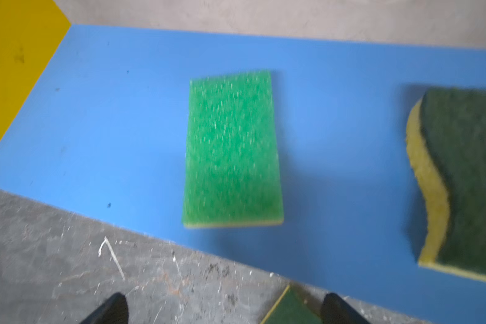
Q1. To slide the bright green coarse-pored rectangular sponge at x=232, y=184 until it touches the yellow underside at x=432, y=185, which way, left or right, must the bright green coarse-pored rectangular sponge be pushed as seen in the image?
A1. right

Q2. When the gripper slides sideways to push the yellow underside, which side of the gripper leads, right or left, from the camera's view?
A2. right

